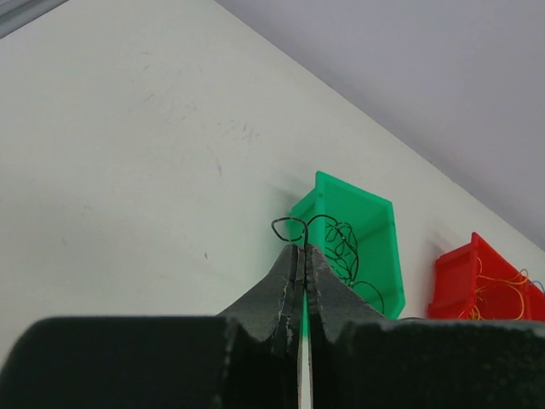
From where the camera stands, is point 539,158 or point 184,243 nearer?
point 184,243

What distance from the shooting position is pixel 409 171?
695mm

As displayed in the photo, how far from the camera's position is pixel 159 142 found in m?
0.454

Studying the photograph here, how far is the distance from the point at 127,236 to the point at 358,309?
34.1 centimetres

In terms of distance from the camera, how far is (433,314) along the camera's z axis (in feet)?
1.695

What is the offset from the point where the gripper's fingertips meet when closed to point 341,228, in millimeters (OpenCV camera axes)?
(83, 13, 359)

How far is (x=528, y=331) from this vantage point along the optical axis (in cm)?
3.1

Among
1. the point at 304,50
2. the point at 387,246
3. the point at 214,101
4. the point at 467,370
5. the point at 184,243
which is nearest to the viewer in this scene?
the point at 467,370

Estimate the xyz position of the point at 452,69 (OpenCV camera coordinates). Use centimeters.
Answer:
(31.3, -23.5, 61.5)

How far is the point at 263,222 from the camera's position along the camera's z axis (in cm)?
46.7

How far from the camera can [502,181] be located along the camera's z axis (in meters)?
0.744

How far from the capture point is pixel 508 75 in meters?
0.593

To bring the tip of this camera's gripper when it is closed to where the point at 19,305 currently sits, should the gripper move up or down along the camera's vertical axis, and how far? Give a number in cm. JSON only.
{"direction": "down", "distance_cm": 6.1}

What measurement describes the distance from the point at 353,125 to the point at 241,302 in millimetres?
631

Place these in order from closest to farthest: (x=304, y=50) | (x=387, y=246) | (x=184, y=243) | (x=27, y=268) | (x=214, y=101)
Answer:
(x=27, y=268) → (x=184, y=243) → (x=387, y=246) → (x=214, y=101) → (x=304, y=50)

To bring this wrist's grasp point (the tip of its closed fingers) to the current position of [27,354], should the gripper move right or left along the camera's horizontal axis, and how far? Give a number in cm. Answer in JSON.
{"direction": "left", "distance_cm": 3.5}

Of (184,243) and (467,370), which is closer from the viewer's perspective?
(467,370)

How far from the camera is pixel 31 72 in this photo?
42.1 centimetres

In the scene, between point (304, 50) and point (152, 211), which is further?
point (304, 50)

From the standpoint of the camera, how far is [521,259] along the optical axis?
0.745m

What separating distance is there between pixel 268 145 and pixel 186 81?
0.142m

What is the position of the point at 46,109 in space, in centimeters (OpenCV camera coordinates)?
(-23.5, -9.9, 40.8)

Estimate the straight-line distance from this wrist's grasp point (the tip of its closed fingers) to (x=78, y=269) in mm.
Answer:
273

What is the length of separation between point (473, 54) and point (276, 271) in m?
0.642

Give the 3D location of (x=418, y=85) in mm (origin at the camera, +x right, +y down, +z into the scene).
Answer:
(267, -217, 654)

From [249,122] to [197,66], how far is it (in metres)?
0.110

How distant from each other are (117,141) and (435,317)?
0.478m
